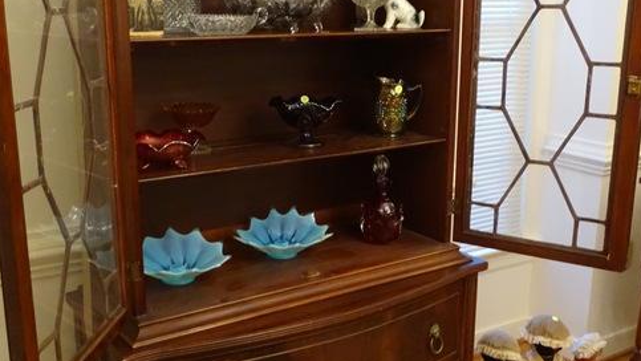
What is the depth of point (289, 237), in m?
1.972
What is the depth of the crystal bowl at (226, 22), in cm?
168.2
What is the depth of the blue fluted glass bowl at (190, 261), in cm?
180.7
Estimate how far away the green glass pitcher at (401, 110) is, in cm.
201.8
